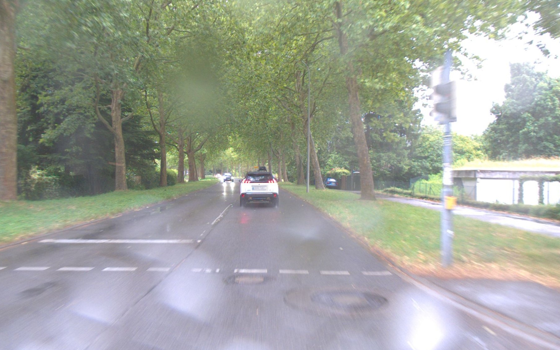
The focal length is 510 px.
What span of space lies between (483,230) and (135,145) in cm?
3959

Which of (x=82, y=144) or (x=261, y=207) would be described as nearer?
(x=261, y=207)

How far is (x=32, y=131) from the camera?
41.4 metres

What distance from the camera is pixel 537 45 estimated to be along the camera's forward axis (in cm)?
1340

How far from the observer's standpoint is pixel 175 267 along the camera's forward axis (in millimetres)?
8097

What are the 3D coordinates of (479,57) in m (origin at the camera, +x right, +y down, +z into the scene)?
(8.31, -4.65, 21.06)

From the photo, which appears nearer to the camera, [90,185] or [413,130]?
[90,185]

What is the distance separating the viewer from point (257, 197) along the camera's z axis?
22.0 metres

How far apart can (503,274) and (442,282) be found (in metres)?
1.06

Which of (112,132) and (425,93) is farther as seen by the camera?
(112,132)

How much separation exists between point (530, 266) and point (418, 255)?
1716 mm

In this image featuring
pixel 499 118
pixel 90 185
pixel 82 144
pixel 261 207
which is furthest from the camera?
pixel 499 118

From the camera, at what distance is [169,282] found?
6.97 meters

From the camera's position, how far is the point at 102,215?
54.5 ft

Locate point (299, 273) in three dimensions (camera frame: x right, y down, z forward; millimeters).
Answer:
(304, 1472, 7949)

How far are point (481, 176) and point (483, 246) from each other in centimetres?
3044

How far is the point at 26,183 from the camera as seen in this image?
1182 inches

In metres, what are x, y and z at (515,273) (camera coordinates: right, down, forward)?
(3.53, 1.41, 7.56)

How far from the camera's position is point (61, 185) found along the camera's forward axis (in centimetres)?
3626

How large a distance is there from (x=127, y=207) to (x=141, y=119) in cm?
3802

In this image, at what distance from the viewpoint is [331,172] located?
69.2 metres

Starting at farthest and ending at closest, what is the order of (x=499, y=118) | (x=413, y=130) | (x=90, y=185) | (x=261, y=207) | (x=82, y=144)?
1. (x=499, y=118)
2. (x=413, y=130)
3. (x=90, y=185)
4. (x=82, y=144)
5. (x=261, y=207)

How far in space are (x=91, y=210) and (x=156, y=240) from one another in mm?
6799
